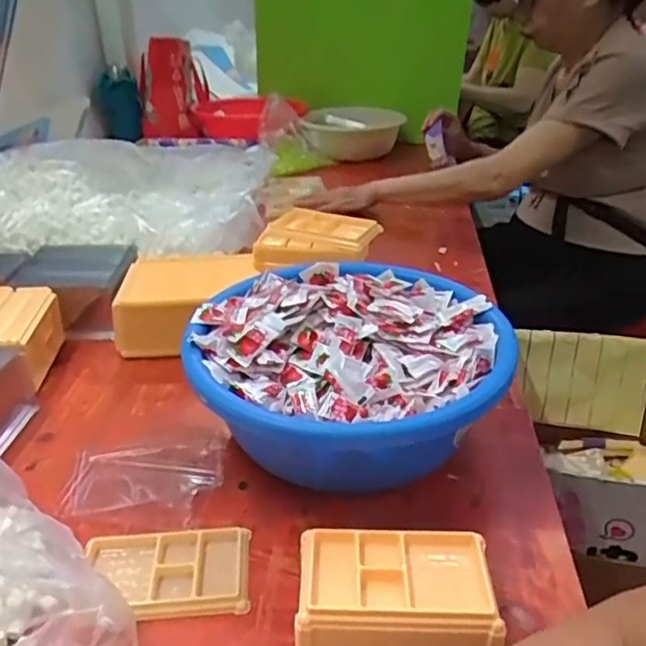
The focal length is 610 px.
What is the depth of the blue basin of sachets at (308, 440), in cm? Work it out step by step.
Opposite edges: (180, 358), (519, 358)
Actual size ≈ 34.8 cm
Size in pixels = 519 - 180 = 339 px
Depth = focal length * actual size / size in pixels = 610 * 34.8 / 339 = 62.6 cm
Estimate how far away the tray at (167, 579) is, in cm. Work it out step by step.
Opposite edges: (86, 557), (249, 547)
Actual size ≈ 13.2 cm
Size in pixels = sqrt((249 - 86)^2 + (557 - 547)^2) = 163 px
Depth = focal length * actual size / size in pixels = 610 * 13.2 / 163 = 49.4 cm
